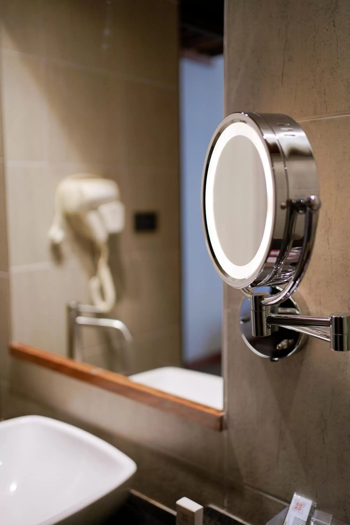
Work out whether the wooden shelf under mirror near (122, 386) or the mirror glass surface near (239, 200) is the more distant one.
wooden shelf under mirror

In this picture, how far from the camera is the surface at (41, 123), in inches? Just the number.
57.6

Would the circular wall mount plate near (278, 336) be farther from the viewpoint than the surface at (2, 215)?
No

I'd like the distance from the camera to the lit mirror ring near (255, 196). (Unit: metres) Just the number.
0.896

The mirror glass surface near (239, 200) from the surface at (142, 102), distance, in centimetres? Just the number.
58.0

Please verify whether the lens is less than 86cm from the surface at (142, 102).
No

